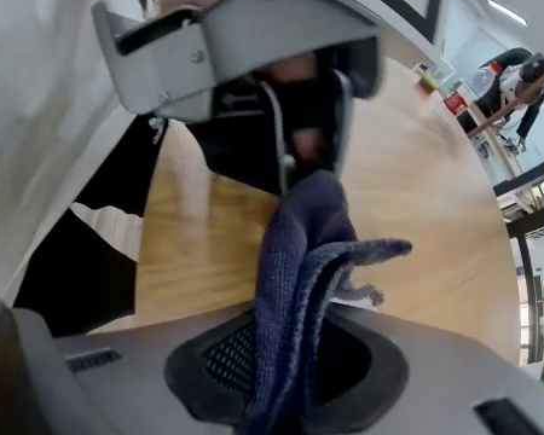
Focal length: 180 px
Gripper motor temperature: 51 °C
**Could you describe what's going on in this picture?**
A gripper's grey and black parts are seen close up over a wooden table, with a dark blue piece of fabric hanging across the middle of the view. Pale material fills the left side, and a cluttered room with a red-labelled bottle is visible at the upper right.

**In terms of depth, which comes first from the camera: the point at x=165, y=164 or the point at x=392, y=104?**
point at x=165, y=164

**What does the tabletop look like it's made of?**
Light-coloured wood

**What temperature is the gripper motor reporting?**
51 °C

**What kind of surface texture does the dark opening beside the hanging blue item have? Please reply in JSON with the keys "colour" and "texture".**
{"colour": "black", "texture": "grid-like mesh"}

